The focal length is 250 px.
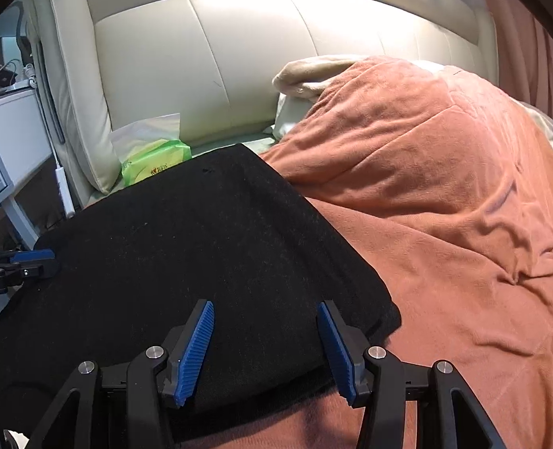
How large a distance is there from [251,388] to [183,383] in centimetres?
4.7

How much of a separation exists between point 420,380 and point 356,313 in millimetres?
62

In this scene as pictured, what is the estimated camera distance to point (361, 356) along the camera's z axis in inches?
2.78

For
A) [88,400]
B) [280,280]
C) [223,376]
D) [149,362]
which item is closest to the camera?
[88,400]

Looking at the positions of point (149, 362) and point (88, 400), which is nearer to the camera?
point (88, 400)

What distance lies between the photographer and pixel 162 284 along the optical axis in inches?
5.66

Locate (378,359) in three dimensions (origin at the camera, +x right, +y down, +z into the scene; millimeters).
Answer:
(34, 43, 68)

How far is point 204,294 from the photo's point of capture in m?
0.135

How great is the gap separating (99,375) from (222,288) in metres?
0.087

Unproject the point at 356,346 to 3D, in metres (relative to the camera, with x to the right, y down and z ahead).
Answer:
(0.028, 0.041, 0.076)

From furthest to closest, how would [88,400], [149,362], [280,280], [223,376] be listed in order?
[280,280] → [223,376] → [149,362] → [88,400]

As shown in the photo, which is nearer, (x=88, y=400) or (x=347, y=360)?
(x=88, y=400)

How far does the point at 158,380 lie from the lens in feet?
0.194

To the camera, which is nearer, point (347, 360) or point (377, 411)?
point (377, 411)

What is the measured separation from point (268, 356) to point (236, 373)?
1.7 cm

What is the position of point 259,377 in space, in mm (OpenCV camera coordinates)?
(-7, 70, 100)

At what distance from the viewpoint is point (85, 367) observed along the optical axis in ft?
0.180

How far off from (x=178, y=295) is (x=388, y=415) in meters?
0.126

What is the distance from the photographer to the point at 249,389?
3.80 inches

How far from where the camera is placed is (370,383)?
0.062 meters

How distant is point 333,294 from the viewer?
0.132m

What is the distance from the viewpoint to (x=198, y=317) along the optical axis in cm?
9.3

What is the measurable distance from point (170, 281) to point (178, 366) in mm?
90
